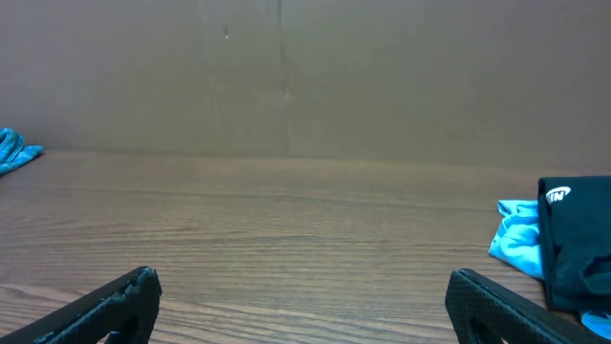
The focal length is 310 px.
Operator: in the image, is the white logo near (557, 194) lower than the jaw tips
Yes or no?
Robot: no
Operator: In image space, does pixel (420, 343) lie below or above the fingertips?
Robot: below
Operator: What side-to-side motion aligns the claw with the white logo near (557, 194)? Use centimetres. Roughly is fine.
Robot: 29 to the right
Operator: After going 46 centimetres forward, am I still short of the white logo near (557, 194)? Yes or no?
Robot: no
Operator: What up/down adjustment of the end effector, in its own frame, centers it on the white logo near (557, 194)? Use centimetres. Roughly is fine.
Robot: 10 down
